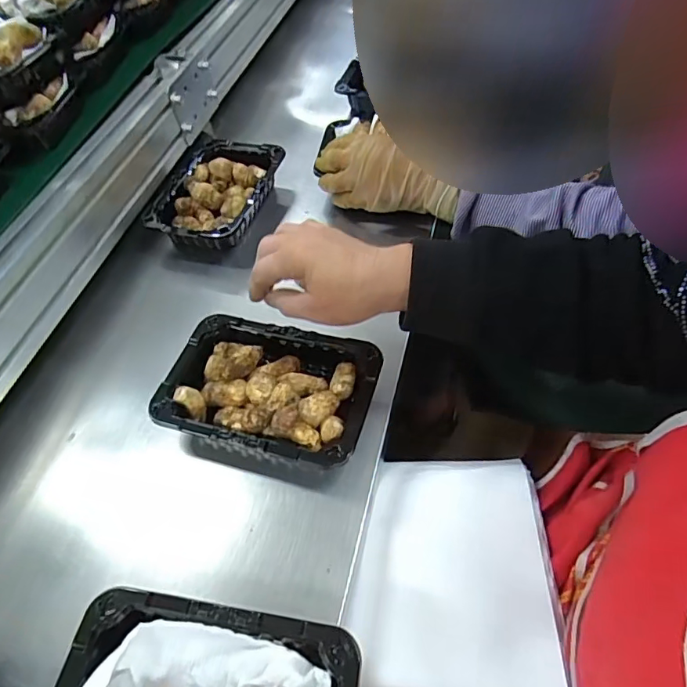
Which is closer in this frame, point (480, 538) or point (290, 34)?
point (480, 538)

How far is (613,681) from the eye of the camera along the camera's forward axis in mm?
209

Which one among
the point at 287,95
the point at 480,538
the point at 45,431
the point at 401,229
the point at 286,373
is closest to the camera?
the point at 480,538

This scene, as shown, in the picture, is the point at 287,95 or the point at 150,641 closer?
the point at 150,641

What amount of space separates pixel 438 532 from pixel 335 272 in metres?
0.234

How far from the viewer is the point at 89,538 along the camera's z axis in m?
0.483

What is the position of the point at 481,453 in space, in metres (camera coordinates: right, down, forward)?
(0.284, 0.226, 1.016)

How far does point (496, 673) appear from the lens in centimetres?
35.2

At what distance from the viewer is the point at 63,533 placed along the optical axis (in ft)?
1.560

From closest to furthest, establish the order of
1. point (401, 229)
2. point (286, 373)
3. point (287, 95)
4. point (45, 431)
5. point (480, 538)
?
point (480, 538)
point (286, 373)
point (45, 431)
point (401, 229)
point (287, 95)

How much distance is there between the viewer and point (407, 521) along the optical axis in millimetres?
431

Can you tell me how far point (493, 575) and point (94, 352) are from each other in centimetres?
46.7

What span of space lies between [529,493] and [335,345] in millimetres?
211

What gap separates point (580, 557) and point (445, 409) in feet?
1.992

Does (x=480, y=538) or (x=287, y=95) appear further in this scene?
(x=287, y=95)

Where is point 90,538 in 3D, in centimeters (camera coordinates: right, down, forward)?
(-24.7, 19.1, 48.3)

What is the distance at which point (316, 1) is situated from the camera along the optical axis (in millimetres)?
1074

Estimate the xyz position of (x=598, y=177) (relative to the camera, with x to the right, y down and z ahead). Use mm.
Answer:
(301, -196, 583)

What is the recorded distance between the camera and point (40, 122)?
0.509 m

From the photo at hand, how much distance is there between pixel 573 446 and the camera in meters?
0.429

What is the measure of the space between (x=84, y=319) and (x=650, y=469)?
551mm

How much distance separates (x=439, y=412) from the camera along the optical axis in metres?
0.976

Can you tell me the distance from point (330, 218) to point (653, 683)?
55.1cm
